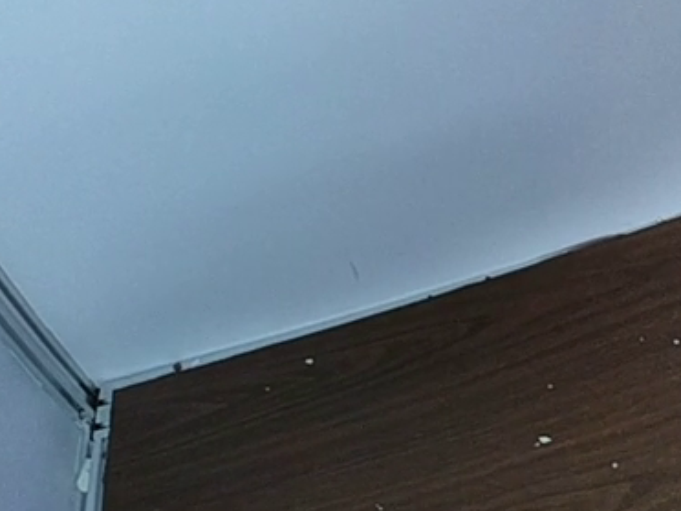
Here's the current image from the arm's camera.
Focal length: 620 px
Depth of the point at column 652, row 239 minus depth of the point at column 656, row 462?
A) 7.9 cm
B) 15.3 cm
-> B)
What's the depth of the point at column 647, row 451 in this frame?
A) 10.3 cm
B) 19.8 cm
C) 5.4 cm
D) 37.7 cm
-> D)
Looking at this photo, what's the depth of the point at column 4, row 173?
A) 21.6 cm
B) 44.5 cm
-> B)
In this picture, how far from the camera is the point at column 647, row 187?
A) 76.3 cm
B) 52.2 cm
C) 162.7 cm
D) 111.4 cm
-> B)
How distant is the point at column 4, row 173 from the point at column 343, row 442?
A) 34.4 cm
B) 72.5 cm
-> A)
